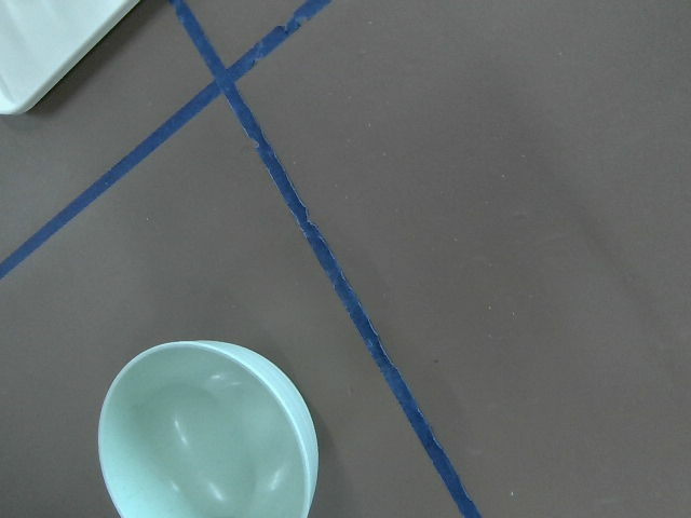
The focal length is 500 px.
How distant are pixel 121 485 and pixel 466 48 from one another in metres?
0.322

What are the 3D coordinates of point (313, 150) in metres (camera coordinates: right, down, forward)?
(-0.020, -0.064, 0.298)

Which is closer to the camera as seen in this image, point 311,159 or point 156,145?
point 311,159

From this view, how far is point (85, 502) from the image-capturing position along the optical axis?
0.377 m

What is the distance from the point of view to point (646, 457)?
0.253 m

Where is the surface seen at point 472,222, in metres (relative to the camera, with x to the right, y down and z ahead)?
(0.068, -0.019, 0.272)

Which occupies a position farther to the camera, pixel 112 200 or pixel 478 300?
pixel 112 200

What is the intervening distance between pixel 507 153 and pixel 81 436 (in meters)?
0.359

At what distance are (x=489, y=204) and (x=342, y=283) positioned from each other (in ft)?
0.313

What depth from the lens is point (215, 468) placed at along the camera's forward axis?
12.59 inches

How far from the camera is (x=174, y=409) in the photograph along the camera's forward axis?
0.322 meters

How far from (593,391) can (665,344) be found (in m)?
0.042

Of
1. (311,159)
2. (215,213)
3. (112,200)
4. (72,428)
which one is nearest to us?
(311,159)

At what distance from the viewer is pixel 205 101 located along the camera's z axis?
31.9 centimetres

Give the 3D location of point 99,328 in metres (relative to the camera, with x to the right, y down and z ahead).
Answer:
(-0.179, 0.052, 0.361)

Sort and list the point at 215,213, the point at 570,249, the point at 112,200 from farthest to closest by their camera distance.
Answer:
the point at 112,200 > the point at 215,213 > the point at 570,249

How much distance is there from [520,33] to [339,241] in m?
0.147

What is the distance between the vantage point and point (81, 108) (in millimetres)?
351

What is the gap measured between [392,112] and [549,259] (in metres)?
0.117

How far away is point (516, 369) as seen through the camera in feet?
0.887

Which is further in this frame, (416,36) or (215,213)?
(215,213)

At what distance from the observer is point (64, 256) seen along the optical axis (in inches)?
14.42

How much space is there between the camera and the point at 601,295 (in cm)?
25.4
